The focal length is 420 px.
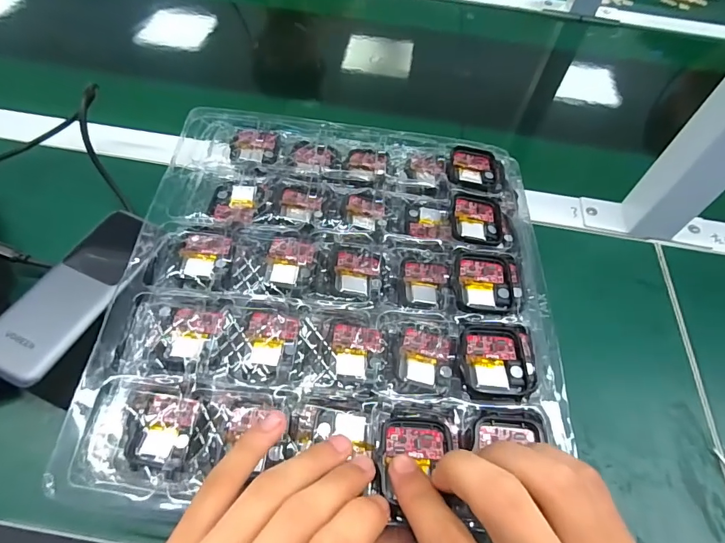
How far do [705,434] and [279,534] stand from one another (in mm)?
306

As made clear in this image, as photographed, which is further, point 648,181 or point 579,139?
point 579,139

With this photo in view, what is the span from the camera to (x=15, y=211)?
0.385 m

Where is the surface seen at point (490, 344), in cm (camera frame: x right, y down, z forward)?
(7.8, 4.5, 25.7)

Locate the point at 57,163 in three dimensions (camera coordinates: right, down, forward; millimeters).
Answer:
(-285, -101, 394)

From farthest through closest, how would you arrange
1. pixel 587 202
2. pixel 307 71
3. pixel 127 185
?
pixel 307 71 > pixel 587 202 > pixel 127 185

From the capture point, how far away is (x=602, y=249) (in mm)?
394

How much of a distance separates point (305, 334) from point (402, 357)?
6.1 cm

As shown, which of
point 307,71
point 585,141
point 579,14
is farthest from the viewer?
point 307,71

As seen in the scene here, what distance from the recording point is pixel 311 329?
25.9 cm

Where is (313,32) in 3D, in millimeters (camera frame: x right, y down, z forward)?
(-124, -613, 1079)

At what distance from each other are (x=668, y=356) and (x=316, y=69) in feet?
3.543

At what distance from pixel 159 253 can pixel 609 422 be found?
1.097 feet

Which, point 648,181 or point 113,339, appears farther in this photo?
point 648,181

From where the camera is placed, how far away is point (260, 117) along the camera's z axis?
34.3 centimetres

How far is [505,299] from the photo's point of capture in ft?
0.898

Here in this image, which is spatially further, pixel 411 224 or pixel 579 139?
pixel 579 139

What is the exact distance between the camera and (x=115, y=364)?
0.789 feet

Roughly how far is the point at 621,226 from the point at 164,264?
1.303 feet

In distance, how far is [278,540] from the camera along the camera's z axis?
6.58 inches

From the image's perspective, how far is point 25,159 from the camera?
0.383 metres

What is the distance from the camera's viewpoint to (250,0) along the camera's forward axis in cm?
112.6

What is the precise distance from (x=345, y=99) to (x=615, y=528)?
3.833ft
